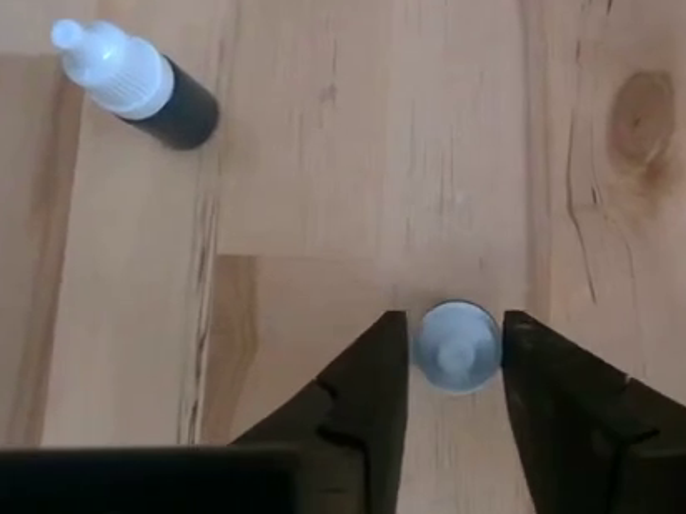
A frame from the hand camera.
The small bottle seen at column 130, row 79 less wide than 4 cm? True or false?
true
